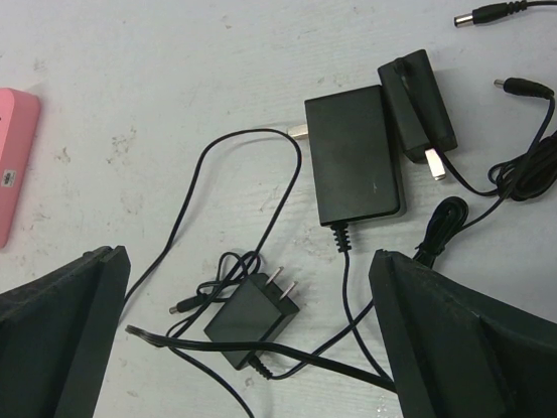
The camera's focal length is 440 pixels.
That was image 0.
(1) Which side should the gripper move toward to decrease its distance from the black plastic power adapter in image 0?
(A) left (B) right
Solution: B
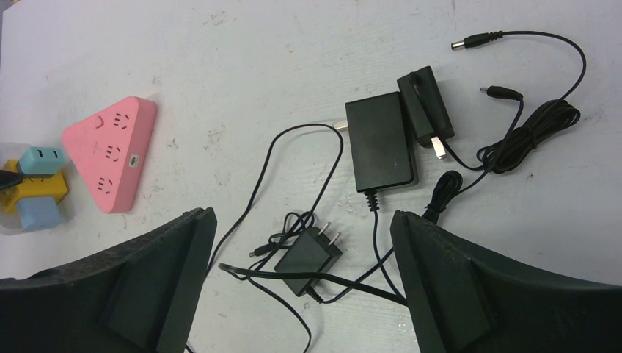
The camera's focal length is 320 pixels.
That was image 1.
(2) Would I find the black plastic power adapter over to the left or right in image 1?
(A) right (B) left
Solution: A
